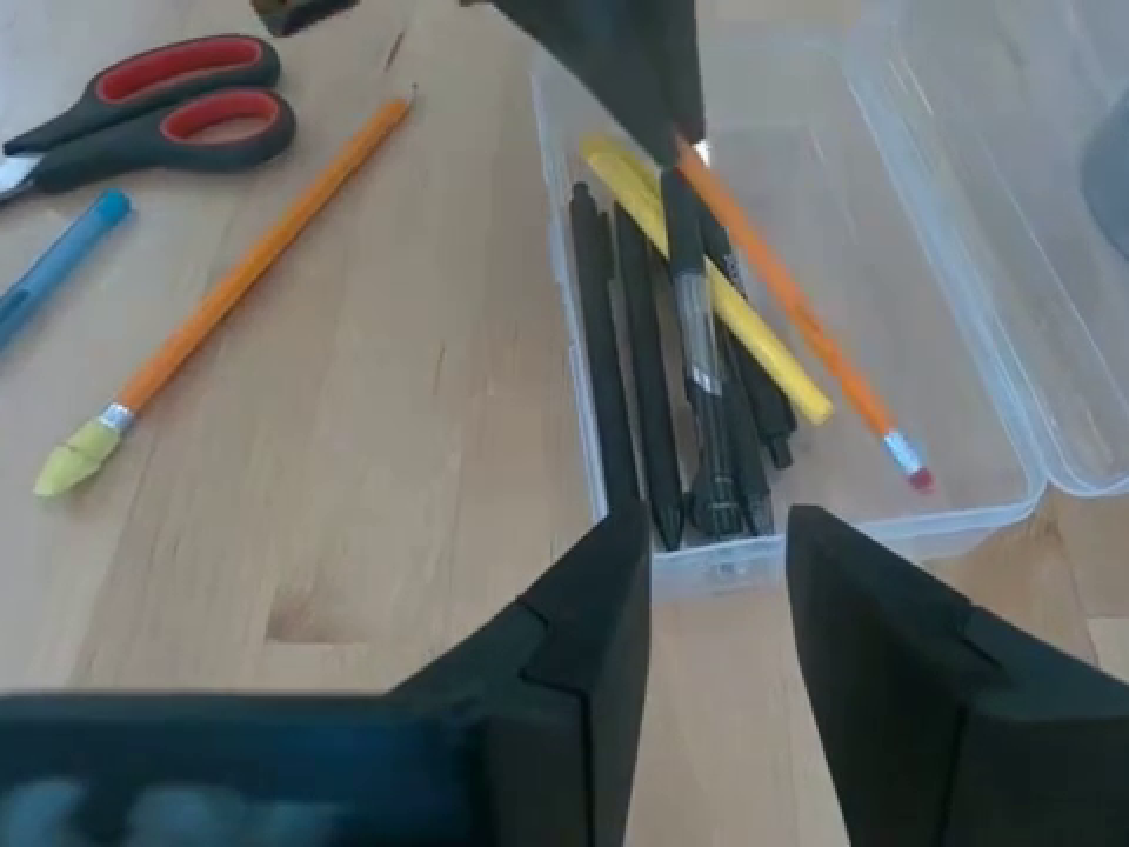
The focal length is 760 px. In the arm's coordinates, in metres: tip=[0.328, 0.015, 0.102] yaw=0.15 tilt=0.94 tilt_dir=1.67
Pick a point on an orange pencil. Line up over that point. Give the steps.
Orange pencil: at (76, 459)
Where the gripper would land: (666, 726)
Error right in the picture ≈ -0.171 m
Error up in the picture ≈ 0.066 m
Picture right, in the arm's axes = (cos(yaw), sin(yaw)) = (cos(0.15), sin(0.15)) = (0.989, 0.149)
Picture up, in the arm's axes = (-sin(yaw), cos(yaw)) = (-0.149, 0.989)
Move = error right × picture right + error up × picture up = -0.171 × (0.989, 0.149) + 0.066 × (-0.149, 0.989) = (-0.179, 0.040) m
Target = tip + move = (0.328, 0.015) + (-0.179, 0.040) = (0.149, 0.055) m
Length of the move = √((-0.179)² + 0.040²) = 0.183 m
Lined up to begin with (within 0.02 m)? 0.183 ≥ 0.02, so no
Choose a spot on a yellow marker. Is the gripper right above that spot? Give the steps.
Yellow marker: at (615, 163)
Where the gripper would land: (666, 726)
Error right in the picture ≈ -0.020 m
Error up in the picture ≈ 0.188 m
Picture right, in the arm's axes = (cos(yaw), sin(yaw)) = (cos(0.15), sin(0.15)) = (0.989, 0.149)
Picture up, in the arm's axes = (-sin(yaw), cos(yaw)) = (-0.149, 0.989)
Move = error right × picture right + error up × picture up = -0.020 × (0.989, 0.149) + 0.188 × (-0.149, 0.989) = (-0.048, 0.183) m
Target = tip + move = (0.328, 0.015) + (-0.048, 0.183) = (0.280, 0.198) m
Length of the move = √((-0.048)² + 0.183²) = 0.189 m
Lined up (within 0.02 m)? 0.189 ≥ 0.02, so no
